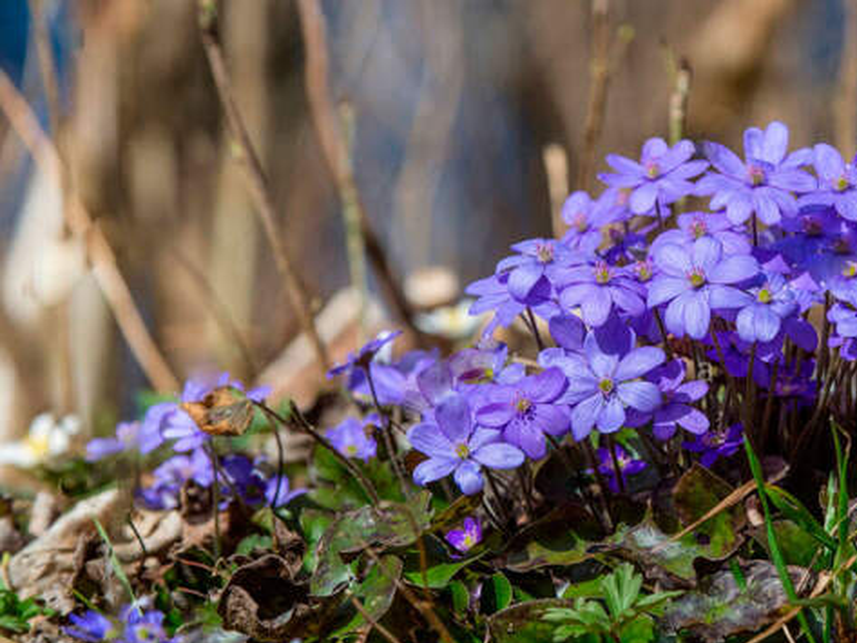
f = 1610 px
how wide would u say the purple flower located at (x=756, y=176) is
[m] Use a full sentence.
The real width of the purple flower located at (x=756, y=176) is roughly 0.028 meters.
Please, the length of the small violet flower located at (x=459, y=446) (m)? Use a full sentence.
From one end to the other, the small violet flower located at (x=459, y=446) is roughly 0.026 meters.
